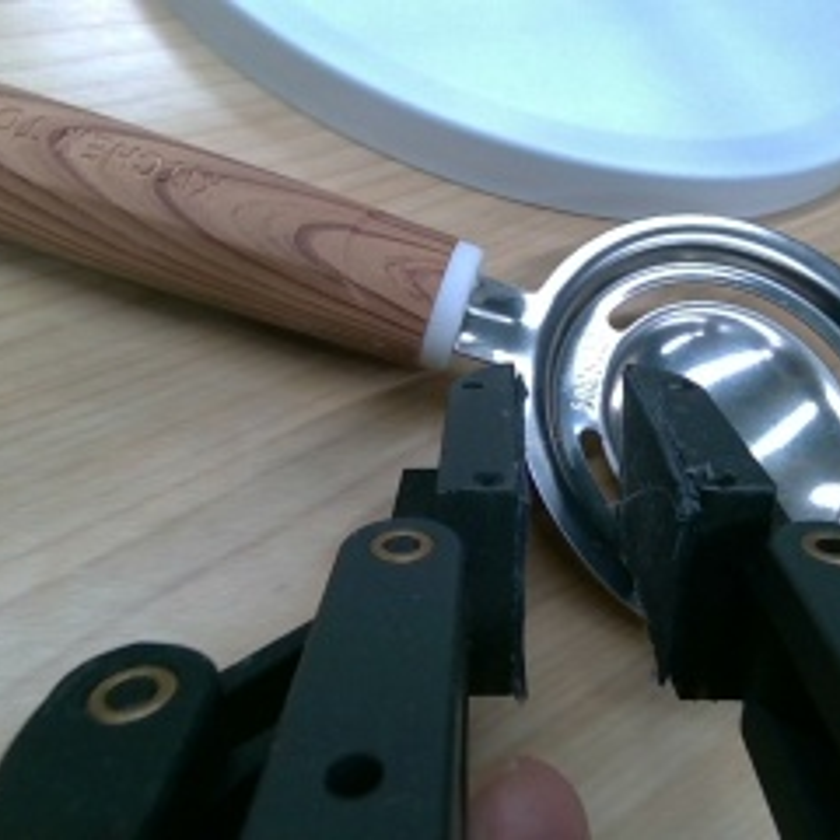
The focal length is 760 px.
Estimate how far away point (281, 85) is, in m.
0.137
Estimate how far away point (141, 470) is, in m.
0.101
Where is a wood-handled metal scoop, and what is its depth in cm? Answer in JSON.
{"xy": [691, 295], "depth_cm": 12.0}
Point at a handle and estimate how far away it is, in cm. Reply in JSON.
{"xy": [54, 176], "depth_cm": 9.9}
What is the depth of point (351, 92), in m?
0.132
